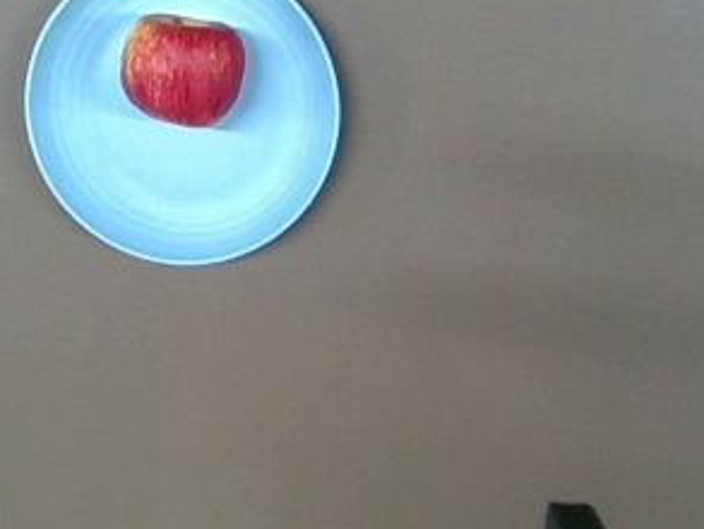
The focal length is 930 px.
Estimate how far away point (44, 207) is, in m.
0.628
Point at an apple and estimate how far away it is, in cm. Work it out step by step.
Pixel: (181, 63)
Edges: (120, 60), (241, 80)
Span in pixels = sqrt((241 - 120)^2 + (80 - 60)^2) = 123 px
Real span: about 7.0 cm
Distance from the camera = focal length * real span / span in pixels = 930 * 7.0 / 123 = 52.9 cm
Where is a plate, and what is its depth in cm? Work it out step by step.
Pixel: (169, 193)
Edges: (25, 107), (339, 107)
Span in pixels = 339 - 25 = 314 px
Real span: about 20.0 cm
Distance from the camera = focal length * real span / span in pixels = 930 * 20.0 / 314 = 59.2 cm
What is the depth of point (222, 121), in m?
0.603
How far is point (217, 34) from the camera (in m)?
0.542
